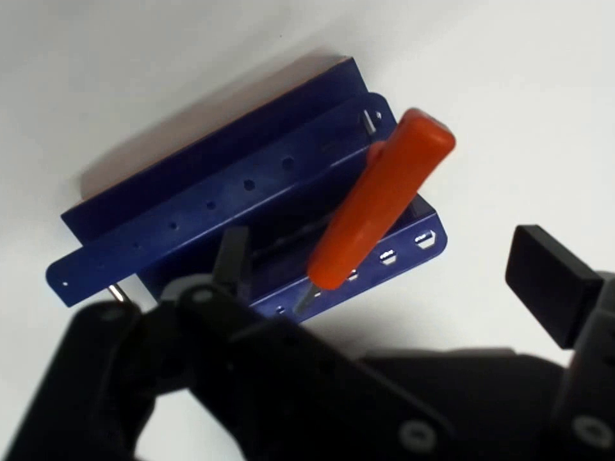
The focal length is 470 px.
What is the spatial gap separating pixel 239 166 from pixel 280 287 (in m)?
0.070

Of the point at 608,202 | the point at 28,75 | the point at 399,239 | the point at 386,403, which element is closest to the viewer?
the point at 386,403

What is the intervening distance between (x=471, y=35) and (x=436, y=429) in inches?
11.98

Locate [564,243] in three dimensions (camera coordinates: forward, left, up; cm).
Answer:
(35.7, -19.5, -1.0)

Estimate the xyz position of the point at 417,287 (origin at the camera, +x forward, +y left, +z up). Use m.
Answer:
(0.364, -0.085, -0.044)

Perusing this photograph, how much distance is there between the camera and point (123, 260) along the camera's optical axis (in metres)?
0.259

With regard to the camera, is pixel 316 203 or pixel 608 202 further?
pixel 608 202

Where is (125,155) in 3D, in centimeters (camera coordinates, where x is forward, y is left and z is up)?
(32.6, 12.6, 5.2)

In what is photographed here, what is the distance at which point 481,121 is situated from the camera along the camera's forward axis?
32.9 centimetres

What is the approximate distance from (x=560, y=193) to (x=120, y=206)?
30.9 centimetres

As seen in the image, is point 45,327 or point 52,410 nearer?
point 52,410

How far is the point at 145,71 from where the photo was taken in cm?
30.9

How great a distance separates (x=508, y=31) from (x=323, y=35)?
12.3 centimetres

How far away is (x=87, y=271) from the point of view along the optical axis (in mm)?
259

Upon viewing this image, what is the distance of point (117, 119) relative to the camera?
31.8cm

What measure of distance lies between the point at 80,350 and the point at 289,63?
0.858ft

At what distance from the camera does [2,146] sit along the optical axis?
1.039 ft

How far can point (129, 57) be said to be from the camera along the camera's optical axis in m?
0.306

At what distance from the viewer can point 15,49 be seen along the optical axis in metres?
0.297

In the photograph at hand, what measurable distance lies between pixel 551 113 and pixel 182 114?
0.255 m

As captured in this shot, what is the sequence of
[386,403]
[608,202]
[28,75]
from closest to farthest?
[386,403] → [28,75] → [608,202]

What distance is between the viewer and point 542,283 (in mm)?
139

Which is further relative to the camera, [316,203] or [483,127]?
[483,127]
